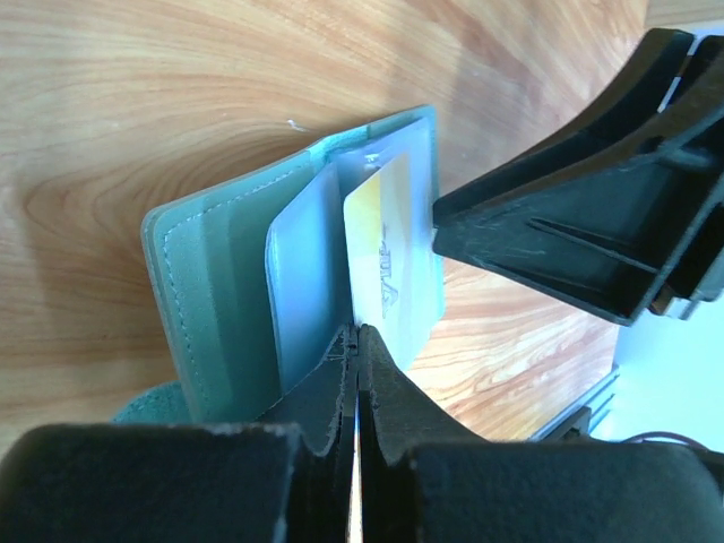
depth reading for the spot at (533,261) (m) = 0.19
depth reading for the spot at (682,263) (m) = 0.18
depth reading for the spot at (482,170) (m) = 0.27
